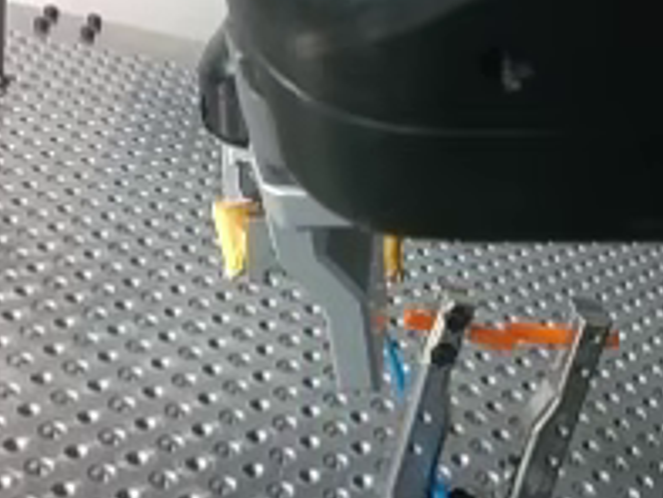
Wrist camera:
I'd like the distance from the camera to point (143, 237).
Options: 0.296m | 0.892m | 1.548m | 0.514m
0.514m
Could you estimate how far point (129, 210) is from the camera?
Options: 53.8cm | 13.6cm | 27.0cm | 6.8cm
53.8cm
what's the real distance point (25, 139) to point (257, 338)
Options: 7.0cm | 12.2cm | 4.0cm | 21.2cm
21.2cm
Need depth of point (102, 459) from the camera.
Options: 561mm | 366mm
366mm
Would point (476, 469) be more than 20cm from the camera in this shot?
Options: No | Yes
Yes
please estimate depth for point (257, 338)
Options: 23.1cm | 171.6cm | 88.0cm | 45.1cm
45.1cm
